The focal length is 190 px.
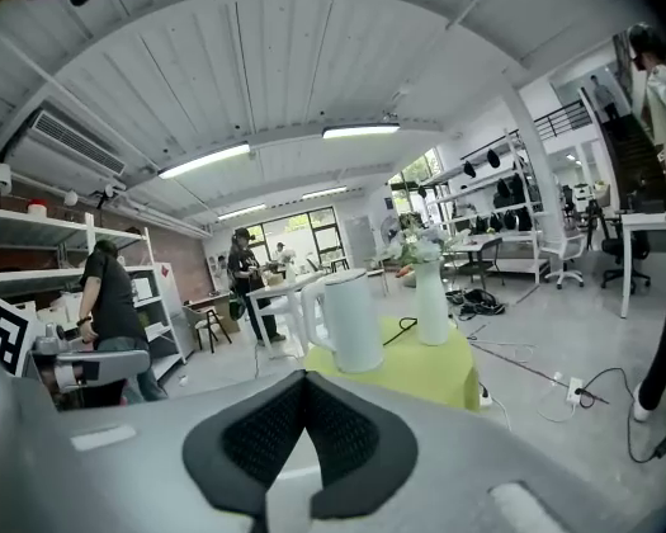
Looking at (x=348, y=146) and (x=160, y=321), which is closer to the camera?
(x=160, y=321)

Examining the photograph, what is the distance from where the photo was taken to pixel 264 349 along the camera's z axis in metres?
2.047

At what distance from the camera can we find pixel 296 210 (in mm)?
4471

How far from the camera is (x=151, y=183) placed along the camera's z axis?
211.8 centimetres

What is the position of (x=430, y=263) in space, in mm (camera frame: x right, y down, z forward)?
(244, -10, 461)

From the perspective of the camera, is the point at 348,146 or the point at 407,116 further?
the point at 348,146

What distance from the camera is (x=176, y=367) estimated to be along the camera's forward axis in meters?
1.815

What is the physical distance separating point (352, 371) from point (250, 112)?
8.642ft

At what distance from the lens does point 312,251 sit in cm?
448.6

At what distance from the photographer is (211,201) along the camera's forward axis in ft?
11.676

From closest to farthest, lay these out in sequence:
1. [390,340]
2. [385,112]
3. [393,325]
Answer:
1. [390,340]
2. [393,325]
3. [385,112]

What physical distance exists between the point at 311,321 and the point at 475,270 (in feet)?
8.939

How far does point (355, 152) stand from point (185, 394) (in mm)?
4507

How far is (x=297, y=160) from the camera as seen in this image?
10.649 ft

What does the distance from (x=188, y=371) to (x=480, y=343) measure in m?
3.019

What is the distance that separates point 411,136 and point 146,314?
16.980 ft

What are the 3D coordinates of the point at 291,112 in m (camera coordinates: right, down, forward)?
(-0.460, -1.931, 2.012)

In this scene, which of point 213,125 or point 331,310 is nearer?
point 331,310

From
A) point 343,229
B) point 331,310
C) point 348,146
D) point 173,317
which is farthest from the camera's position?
point 343,229

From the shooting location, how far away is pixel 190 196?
3.027 m

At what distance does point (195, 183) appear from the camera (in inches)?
107.56

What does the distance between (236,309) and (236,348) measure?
572 millimetres

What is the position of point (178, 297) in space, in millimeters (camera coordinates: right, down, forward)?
(-2358, 448, 2340)
